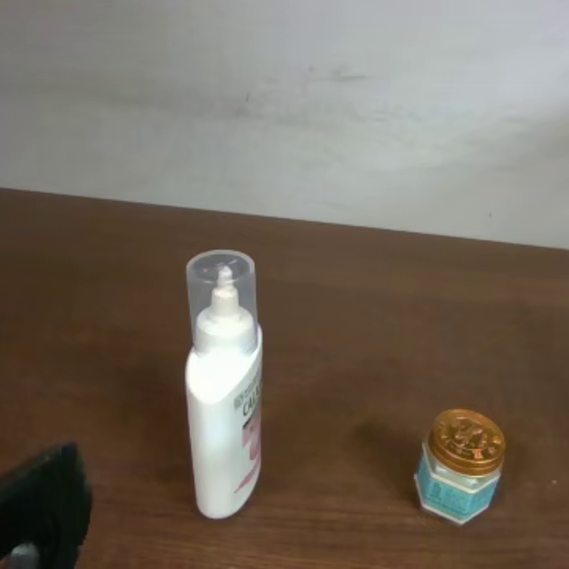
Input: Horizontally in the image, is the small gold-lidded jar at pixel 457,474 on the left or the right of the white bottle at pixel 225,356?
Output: Right.
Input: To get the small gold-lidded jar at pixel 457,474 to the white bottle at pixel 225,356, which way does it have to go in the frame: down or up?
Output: Up.
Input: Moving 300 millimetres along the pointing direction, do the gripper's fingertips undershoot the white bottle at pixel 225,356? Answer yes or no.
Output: No.
